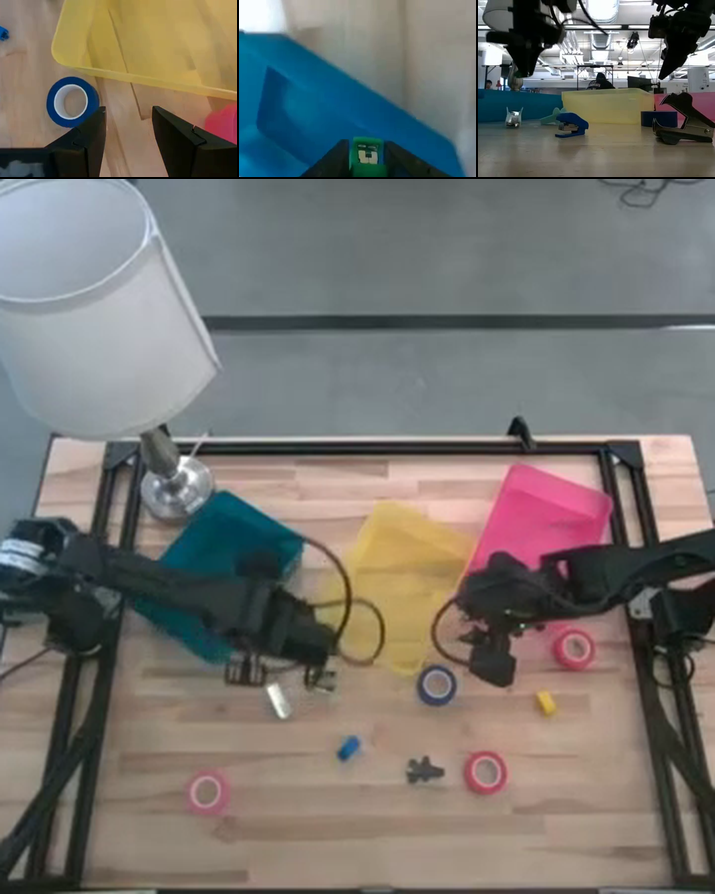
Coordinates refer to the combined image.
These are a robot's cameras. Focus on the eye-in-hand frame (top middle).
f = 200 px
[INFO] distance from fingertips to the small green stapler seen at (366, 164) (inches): 0.6
